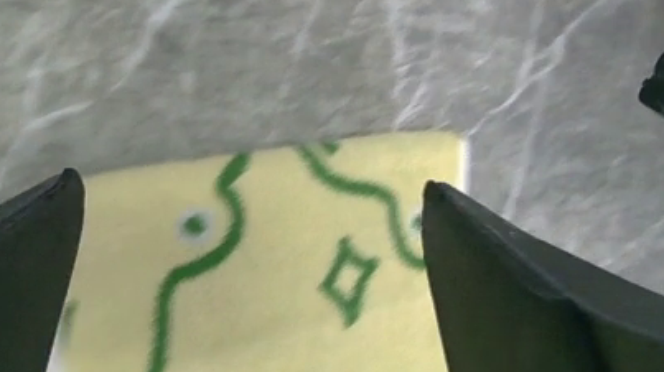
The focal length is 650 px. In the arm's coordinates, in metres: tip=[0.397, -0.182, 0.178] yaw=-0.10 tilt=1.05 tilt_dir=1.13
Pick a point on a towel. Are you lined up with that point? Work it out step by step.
Towel: pixel (247, 359)
Spot straight below the gripper: (82, 175)
Offset right in the image ≈ 0.086 m
Offset up in the image ≈ -0.093 m
Image right, in the arm's axes = (cos(yaw), sin(yaw)) = (cos(-0.10), sin(-0.10)) = (0.995, -0.100)
Image up, in the arm's axes = (-sin(yaw), cos(yaw)) = (0.100, 0.995)
Move = offset right × image right + offset up × image up = 0.086 × (0.995, -0.100) + (-0.093) × (0.100, 0.995) = (0.076, -0.101) m
Goal = tip + move = (0.397, -0.182) + (0.076, -0.101) = (0.473, -0.283) m
Distance to move = √(0.076² + (-0.101)²) = 0.126 m
Lined up (within 0.02 m)? 0.126 ≥ 0.02, so no
